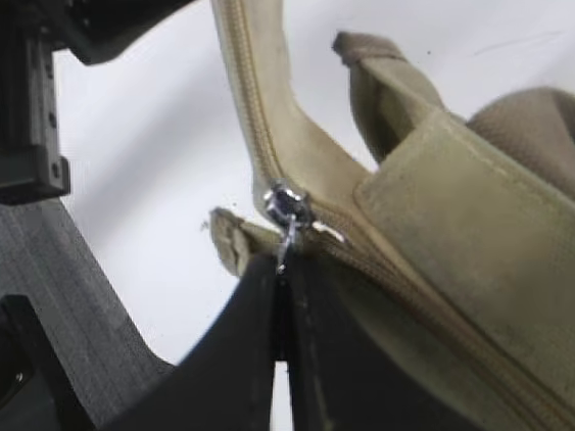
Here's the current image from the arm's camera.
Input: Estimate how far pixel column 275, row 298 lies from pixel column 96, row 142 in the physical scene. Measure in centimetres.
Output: 43.8 cm
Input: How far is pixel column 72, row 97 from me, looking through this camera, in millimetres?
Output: 508 mm
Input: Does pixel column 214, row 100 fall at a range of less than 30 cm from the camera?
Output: no
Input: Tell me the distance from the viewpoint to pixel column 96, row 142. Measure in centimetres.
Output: 48.7 cm
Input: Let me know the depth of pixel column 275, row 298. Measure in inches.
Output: 3.9 in
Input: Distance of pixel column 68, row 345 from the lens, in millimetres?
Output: 1449 mm
